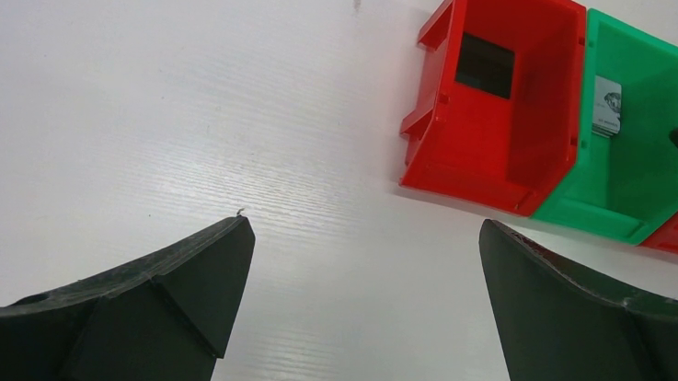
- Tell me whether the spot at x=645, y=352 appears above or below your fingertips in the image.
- In the image, the spot at x=645, y=352 is below the fingertips.
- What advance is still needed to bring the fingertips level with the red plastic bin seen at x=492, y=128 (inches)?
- Around 7.7 in to go.
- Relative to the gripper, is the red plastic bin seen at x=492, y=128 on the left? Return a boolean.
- false
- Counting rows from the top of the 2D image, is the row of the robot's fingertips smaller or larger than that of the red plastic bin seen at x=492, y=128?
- The row number is larger for the robot's fingertips.
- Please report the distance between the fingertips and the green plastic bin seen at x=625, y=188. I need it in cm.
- Distance is 34.6 cm.
